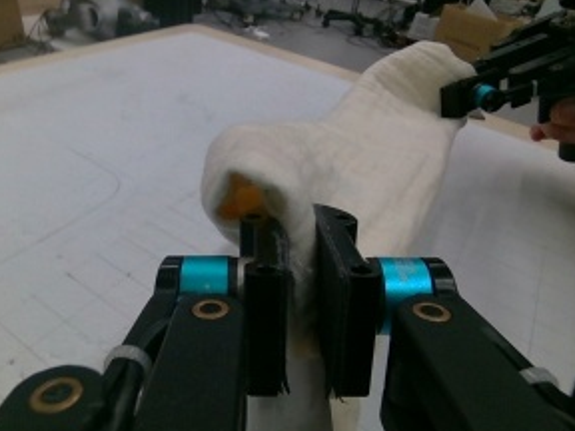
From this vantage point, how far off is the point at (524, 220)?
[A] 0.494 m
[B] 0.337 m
B
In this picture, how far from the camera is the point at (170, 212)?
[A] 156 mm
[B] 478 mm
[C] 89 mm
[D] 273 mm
D
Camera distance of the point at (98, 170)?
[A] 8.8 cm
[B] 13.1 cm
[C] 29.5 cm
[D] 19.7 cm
C
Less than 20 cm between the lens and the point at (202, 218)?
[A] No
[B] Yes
A
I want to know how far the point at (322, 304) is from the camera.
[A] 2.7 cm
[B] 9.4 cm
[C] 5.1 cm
B
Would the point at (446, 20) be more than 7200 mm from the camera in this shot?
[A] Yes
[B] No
B
